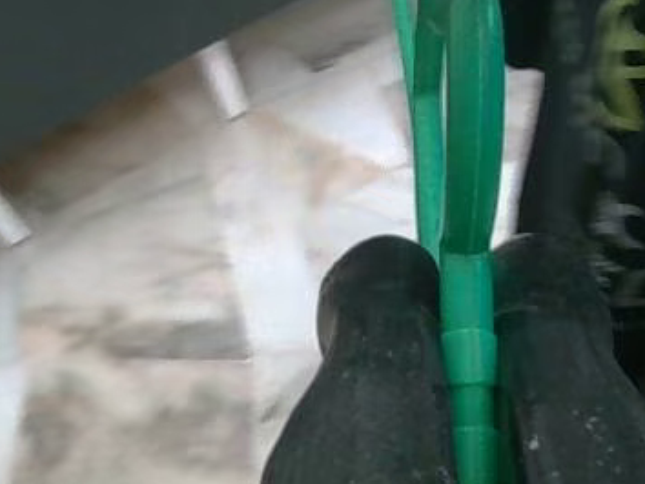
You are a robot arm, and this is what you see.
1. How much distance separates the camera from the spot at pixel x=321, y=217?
Relative to the camera, the spot at pixel x=321, y=217 sits at a depth of 1.09 m.
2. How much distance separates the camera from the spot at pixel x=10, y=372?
Relative to the camera, the spot at pixel x=10, y=372 sits at a depth of 1.04 m.
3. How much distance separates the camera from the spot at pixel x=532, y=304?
Relative to the camera, the spot at pixel x=532, y=304 sits at a depth of 0.08 m.
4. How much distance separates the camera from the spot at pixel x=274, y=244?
Relative to the camera, the spot at pixel x=274, y=244 sits at a depth of 1.08 m.
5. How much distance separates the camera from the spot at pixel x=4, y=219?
Relative to the camera, the spot at pixel x=4, y=219 sits at a depth of 1.16 m.
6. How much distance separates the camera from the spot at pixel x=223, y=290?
Relative to the camera, the spot at pixel x=223, y=290 sits at a depth of 1.05 m.
